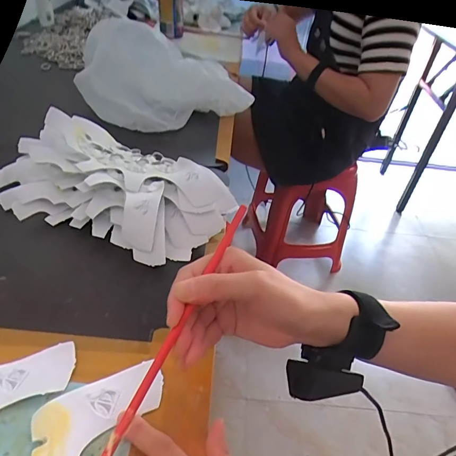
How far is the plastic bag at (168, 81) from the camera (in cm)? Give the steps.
Endpoints: (85, 43), (249, 107)
Actual span ≈ 28.0 cm
Span in pixels = sqrt((249 - 85)^2 + (107 - 43)^2) = 176 px
Focal length ≈ 380 px
Depth = focal length * actual span / span in pixels = 380 * 28.0 / 176 = 60.5 cm
